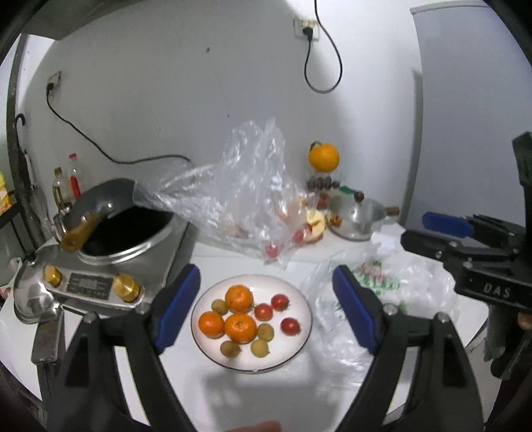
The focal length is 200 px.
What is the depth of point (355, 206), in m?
0.48
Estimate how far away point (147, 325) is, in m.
0.07
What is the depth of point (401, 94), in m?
0.63
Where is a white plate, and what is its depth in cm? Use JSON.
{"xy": [265, 287], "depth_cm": 33.2}
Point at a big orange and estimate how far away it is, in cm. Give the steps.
Position in the image: (239, 297)
Opposite edges: (224, 298), (253, 298)
Size in pixels = 253 − 224 = 29 px
Real size ≈ 4.3 cm
Depth = focal length × real size / size in pixels = 200 × 4.3 / 29 = 29.7 cm
